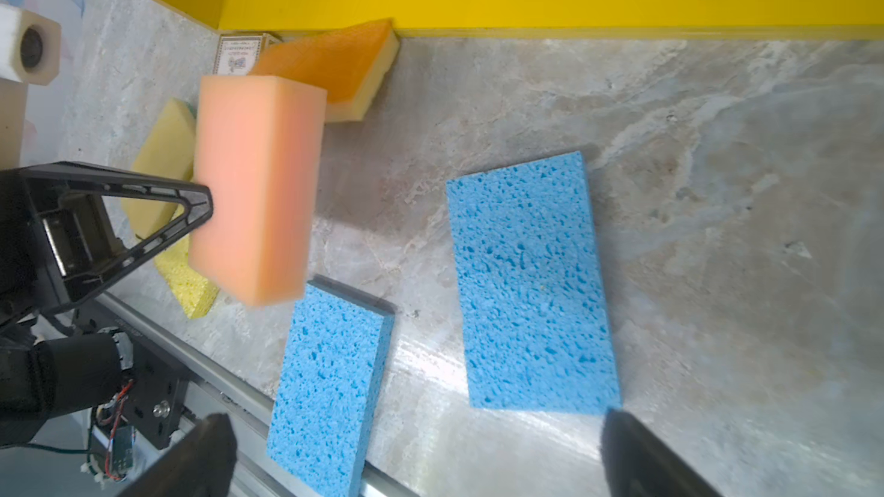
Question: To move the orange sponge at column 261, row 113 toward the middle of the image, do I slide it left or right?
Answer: right

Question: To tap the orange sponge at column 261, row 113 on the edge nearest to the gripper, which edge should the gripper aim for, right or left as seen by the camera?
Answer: right

